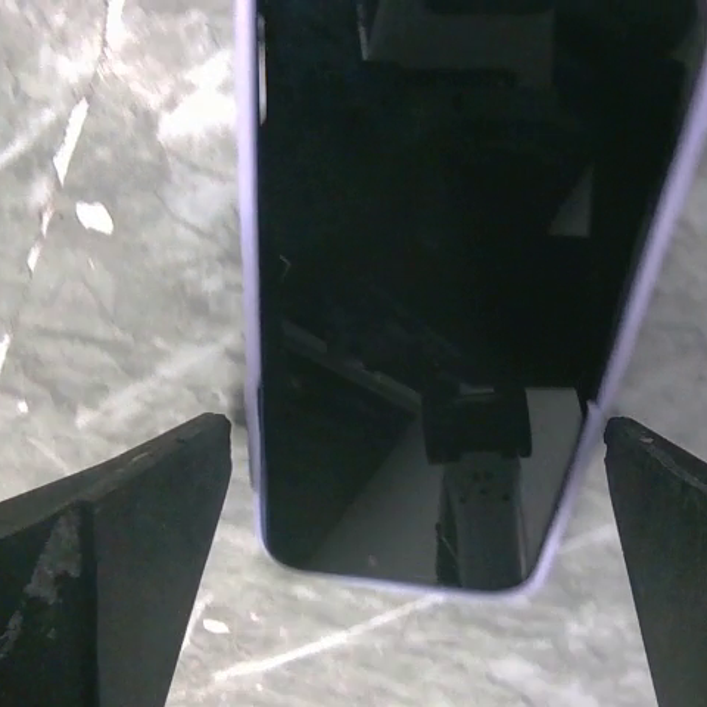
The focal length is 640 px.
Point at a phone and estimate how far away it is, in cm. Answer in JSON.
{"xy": [472, 139], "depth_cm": 11.2}
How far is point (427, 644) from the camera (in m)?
0.210
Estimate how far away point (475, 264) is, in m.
0.125
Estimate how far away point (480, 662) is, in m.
0.215
